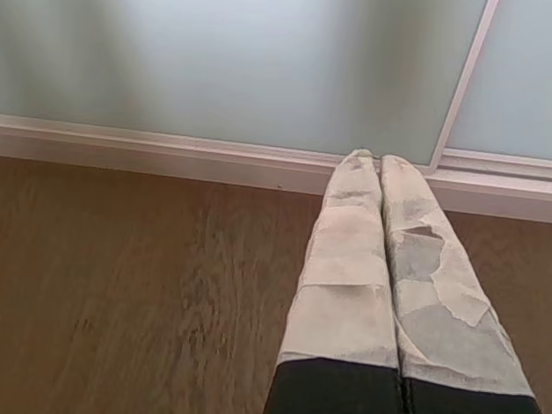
**Would you say the spot at pixel (498, 120) lies more than 1.2 m from where the camera is?
1) Yes 2) No**
2) No

**Tell me how far into the scene the spot at pixel (243, 99) sits, measured from the camera.
1) 0.772 m 2) 0.452 m 3) 1.320 m 4) 2.256 m**
1) 0.772 m

**Do you think the spot at pixel (384, 32) or the spot at pixel (226, 109) is closer to the camera?
1) the spot at pixel (226, 109) 2) the spot at pixel (384, 32)**
2) the spot at pixel (384, 32)

**What's the distance between the spot at pixel (226, 109) and the spot at pixel (114, 32)?
1) 0.173 m 2) 0.343 m**
1) 0.173 m

**Range to the spot at pixel (114, 32)?
1) 2.976 m 2) 1.458 m 3) 0.350 m 4) 0.714 m**
4) 0.714 m

**Length of the straight line joining the spot at pixel (498, 120) and the spot at pixel (202, 143)?
1) 0.108 m 2) 0.215 m 3) 0.055 m 4) 0.426 m**
4) 0.426 m

**The spot at pixel (243, 99) and the spot at pixel (384, 32): distance?
1) 0.219 m 2) 0.387 m**
1) 0.219 m

**Quick one: depth of the spot at pixel (202, 143)?
1) 2.542 m 2) 1.477 m 3) 0.858 m**
3) 0.858 m

